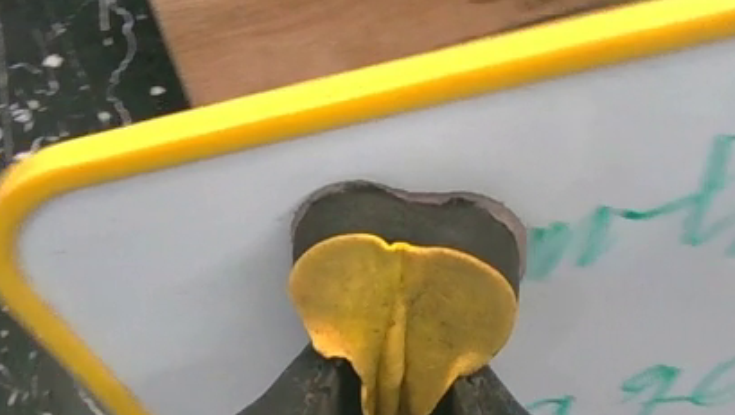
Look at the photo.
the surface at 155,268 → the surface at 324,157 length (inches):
1.5
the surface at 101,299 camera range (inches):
5.4
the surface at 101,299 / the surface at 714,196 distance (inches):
4.2
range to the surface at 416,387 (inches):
4.9
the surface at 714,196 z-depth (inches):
5.0
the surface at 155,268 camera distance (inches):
5.3
